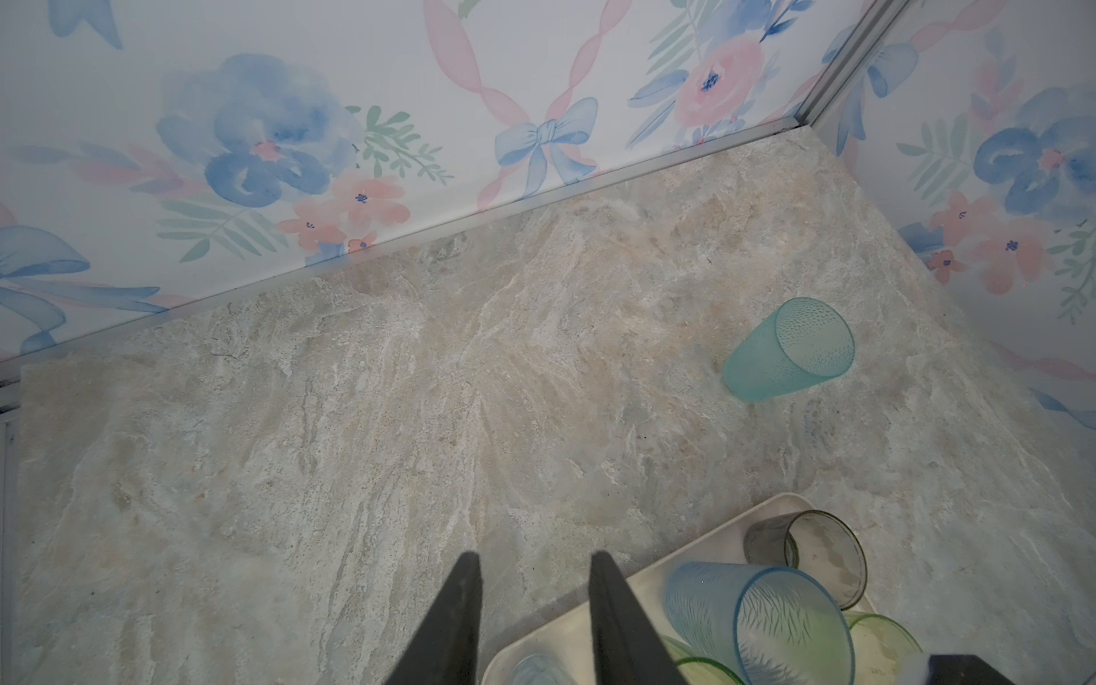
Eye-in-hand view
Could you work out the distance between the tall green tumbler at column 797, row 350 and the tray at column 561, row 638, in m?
I get 0.339 meters.
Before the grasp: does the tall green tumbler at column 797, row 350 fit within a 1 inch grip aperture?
No
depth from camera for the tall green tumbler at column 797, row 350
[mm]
The camera is 366 millimeters from the tall green tumbler at column 797, row 350.
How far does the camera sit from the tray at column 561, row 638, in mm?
Close to 361 millimeters.
